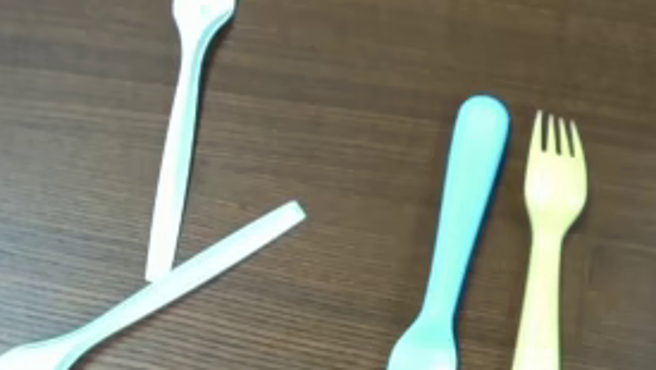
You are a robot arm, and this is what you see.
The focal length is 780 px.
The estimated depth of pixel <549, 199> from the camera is 12 inches.
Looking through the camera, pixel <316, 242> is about 12 inches away.
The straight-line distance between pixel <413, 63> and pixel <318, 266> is 4 inches.
